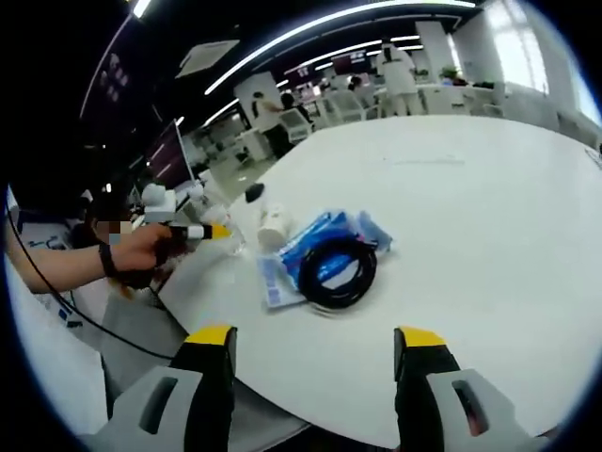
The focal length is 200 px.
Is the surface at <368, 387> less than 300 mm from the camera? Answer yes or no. yes
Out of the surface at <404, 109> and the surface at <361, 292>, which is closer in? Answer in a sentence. The surface at <361, 292> is the nearer one.
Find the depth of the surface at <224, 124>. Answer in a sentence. That's 4239 mm.
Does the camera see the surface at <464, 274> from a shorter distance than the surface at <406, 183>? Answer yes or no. yes
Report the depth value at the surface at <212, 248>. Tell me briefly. Roughly 505 mm.
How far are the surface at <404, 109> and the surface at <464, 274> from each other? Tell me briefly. Close to 2844 mm.
